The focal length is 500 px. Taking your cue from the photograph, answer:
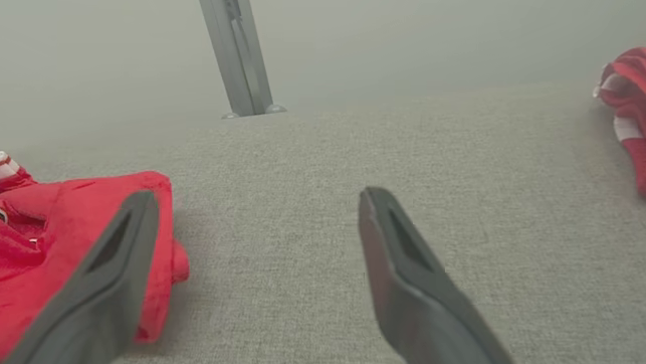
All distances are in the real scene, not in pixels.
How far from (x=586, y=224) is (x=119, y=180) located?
0.843ft

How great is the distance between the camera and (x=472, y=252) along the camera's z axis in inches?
10.20

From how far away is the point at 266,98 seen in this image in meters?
0.804

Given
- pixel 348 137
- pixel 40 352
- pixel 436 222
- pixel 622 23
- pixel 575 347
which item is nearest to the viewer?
pixel 40 352

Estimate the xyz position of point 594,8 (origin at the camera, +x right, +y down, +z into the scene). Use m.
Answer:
(0.348, -0.226, 0.678)

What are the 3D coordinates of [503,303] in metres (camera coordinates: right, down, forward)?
(0.078, 0.052, 0.231)

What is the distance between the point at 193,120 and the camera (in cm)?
81.7

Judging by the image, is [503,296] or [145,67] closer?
[503,296]

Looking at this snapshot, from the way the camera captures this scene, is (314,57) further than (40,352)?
Yes

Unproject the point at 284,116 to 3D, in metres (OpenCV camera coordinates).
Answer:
(-0.036, -0.062, 0.463)

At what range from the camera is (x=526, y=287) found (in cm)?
23.7

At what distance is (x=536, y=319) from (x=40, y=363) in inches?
8.13

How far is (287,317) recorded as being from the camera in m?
0.239

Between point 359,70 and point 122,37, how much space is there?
382 millimetres

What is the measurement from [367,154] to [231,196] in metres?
0.102

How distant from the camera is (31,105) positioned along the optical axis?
0.838 m

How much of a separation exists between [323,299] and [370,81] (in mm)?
572

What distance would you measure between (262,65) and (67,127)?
1.277ft

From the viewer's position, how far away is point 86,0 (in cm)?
72.5

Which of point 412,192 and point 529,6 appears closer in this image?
point 412,192

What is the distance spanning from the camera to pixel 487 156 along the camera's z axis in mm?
337

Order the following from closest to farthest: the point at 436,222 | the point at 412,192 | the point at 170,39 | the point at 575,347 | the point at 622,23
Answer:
the point at 575,347 < the point at 436,222 < the point at 412,192 < the point at 622,23 < the point at 170,39

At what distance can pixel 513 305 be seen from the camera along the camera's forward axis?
23.0cm
